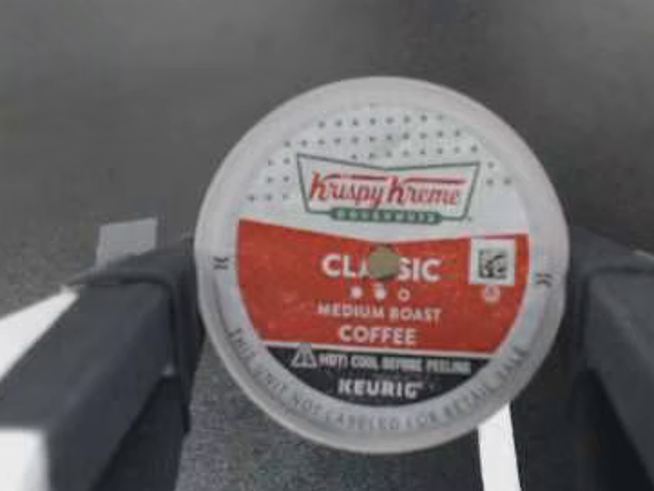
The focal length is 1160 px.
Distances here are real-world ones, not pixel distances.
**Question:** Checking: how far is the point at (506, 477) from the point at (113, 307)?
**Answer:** 20.6 cm.

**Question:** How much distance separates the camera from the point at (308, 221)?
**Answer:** 11.8 cm.

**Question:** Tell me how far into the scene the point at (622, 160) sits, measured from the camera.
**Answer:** 34.3 cm.

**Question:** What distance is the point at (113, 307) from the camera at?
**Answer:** 9.9 cm.

